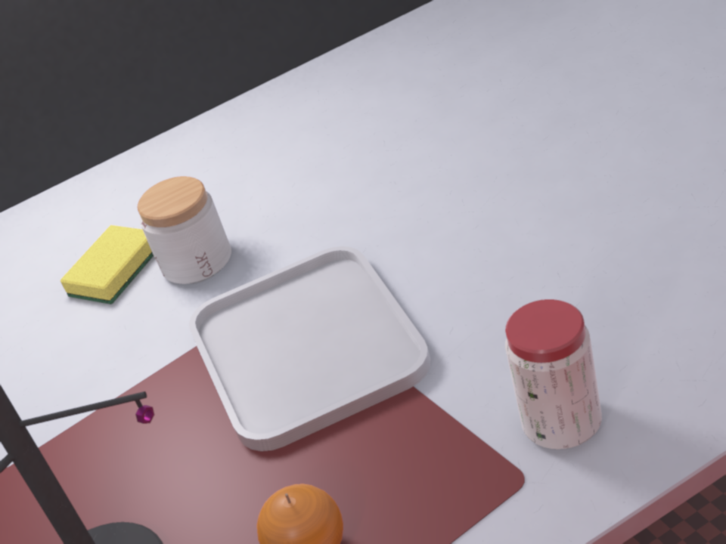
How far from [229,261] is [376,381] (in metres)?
0.296

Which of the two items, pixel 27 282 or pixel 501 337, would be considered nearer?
pixel 501 337

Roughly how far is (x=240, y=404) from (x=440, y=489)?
0.240 m

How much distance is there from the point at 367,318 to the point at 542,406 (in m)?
0.276

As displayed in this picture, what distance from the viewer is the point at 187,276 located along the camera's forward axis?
4.379 feet

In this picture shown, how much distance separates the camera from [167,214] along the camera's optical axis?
4.226 feet

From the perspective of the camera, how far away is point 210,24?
1.587 metres

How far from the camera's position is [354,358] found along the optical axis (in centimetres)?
118.4

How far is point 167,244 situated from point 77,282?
12.9cm

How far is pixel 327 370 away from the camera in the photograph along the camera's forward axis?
118.0 centimetres

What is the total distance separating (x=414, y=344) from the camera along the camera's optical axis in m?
1.180

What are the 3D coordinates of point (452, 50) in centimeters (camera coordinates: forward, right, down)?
(162.0, 12.2, -30.3)

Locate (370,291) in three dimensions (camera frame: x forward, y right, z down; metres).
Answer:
(1.259, 0.008, 0.020)

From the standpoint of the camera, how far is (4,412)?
89.1cm

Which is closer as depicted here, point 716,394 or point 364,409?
point 716,394

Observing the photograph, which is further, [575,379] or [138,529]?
[138,529]

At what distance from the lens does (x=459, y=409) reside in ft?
3.625
